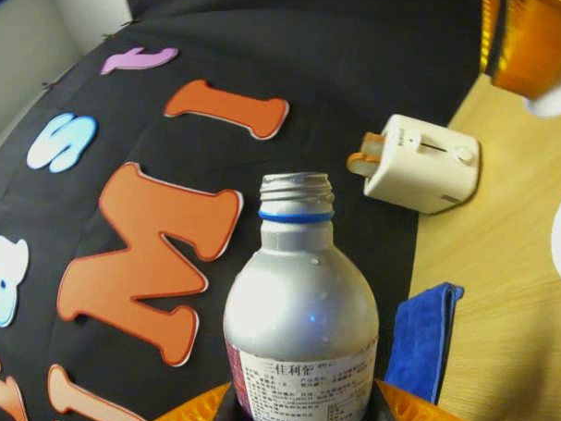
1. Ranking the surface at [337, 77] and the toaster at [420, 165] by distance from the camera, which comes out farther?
The surface at [337, 77]
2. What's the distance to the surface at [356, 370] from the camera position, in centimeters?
Approx. 8.4 centimeters
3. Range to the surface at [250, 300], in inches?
Approx. 3.6 inches
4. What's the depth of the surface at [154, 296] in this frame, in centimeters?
Approx. 42.8 centimeters
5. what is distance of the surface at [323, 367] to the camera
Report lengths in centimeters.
Approx. 7.9 centimeters
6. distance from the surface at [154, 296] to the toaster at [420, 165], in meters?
Approx. 0.468 meters
